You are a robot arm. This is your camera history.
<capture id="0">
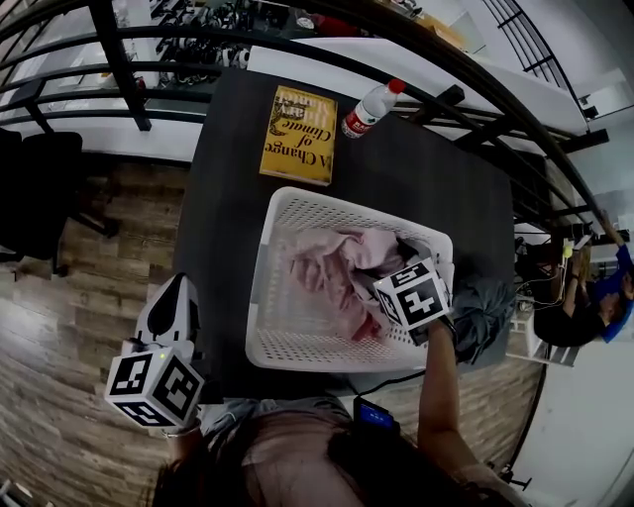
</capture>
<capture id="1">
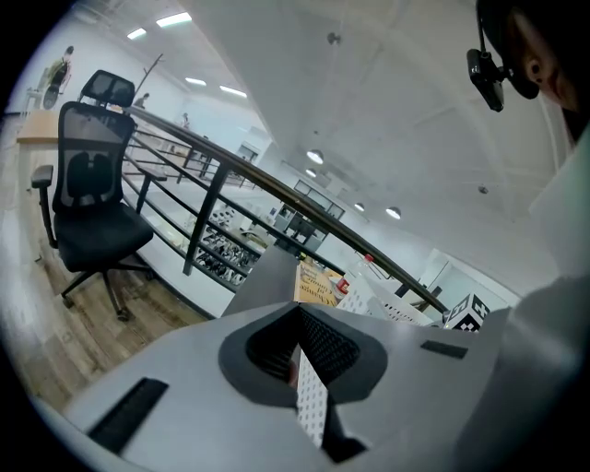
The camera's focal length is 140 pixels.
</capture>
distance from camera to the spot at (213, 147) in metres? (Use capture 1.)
0.61 meters.
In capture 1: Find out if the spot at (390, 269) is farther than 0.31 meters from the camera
Yes.
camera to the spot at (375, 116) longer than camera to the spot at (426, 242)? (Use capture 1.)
No.
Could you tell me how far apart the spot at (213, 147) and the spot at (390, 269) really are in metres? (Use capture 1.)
1.25 meters.
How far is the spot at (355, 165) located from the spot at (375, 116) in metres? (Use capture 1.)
2.34 meters.
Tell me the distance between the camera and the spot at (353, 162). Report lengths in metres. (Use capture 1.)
4.58 meters.
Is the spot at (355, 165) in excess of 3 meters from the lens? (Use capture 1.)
Yes.
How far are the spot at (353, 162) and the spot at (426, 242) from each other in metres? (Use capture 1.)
3.85 meters.
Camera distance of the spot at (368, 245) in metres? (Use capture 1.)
0.73 meters.
